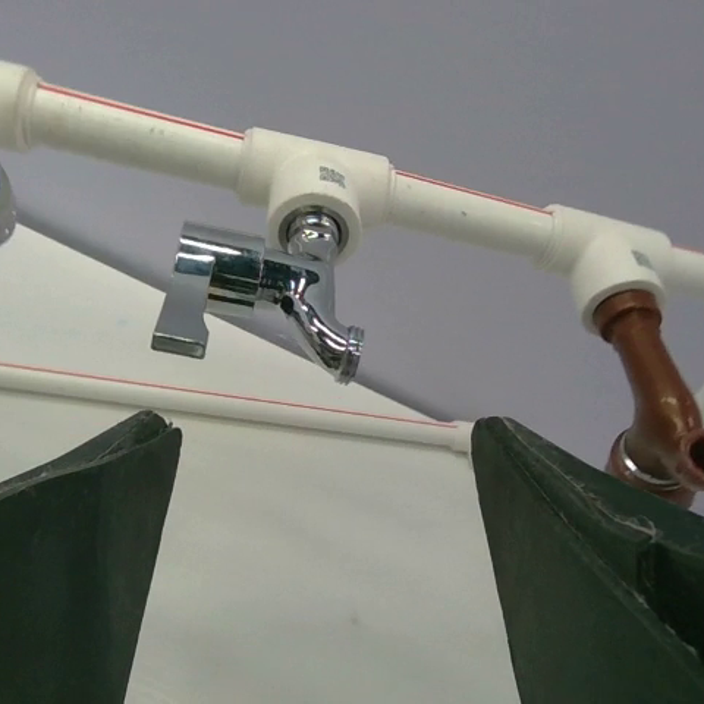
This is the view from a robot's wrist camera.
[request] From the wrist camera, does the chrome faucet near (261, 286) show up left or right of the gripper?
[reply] Left
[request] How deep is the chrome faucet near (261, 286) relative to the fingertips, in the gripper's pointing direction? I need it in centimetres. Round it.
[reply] Approx. 7 centimetres
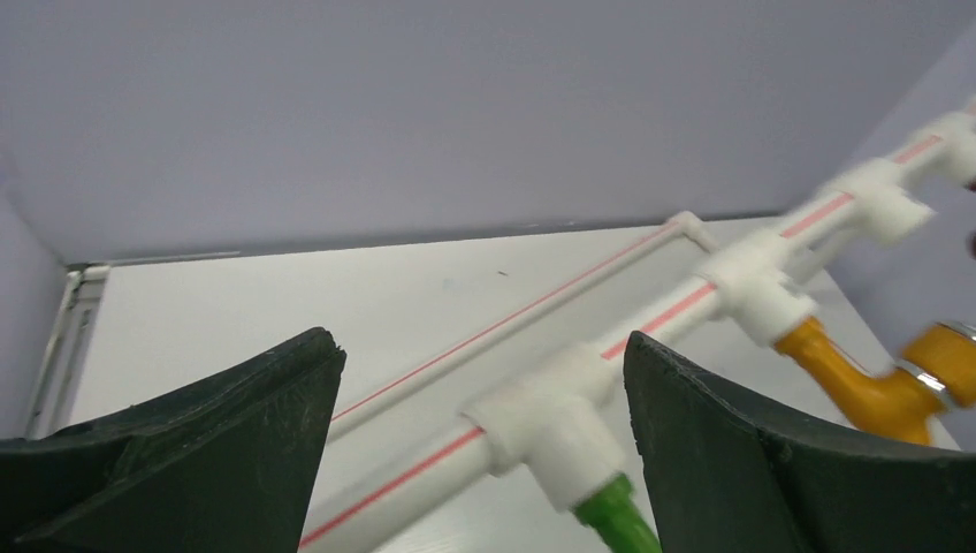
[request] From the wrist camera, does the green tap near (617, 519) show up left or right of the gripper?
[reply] Right
